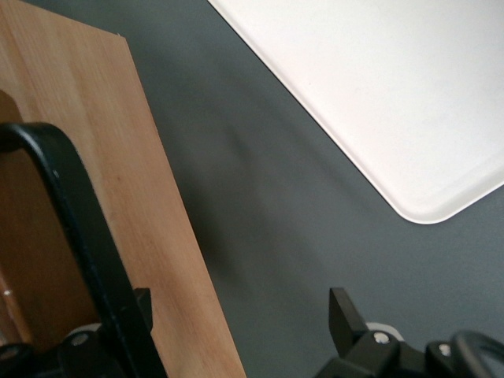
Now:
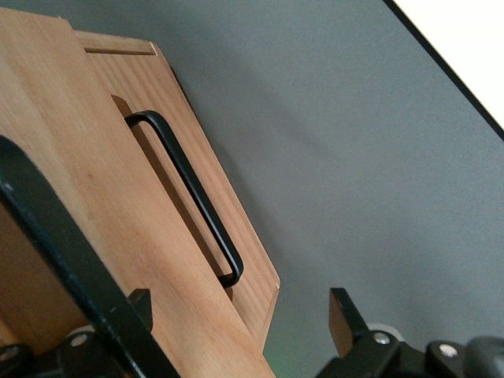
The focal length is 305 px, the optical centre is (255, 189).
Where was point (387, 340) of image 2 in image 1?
on the gripper
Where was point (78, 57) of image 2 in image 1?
moved
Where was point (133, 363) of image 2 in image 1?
on the gripper
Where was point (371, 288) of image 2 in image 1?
[279, 323]
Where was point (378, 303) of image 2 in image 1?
[287, 339]
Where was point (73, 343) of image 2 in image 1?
on the gripper
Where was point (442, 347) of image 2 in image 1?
on the gripper
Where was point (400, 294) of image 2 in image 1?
[305, 332]
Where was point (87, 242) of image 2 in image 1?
on the gripper
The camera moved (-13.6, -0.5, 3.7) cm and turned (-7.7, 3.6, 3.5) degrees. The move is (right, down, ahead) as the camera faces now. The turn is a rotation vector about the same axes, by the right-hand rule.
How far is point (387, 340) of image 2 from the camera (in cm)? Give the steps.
Same point in image 1: it moves with the camera, so can't triangulate
Depth: about 9.4 cm
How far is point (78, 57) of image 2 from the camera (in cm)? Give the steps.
Same point in image 1: it moved, so can't triangulate
Depth: about 16.7 cm
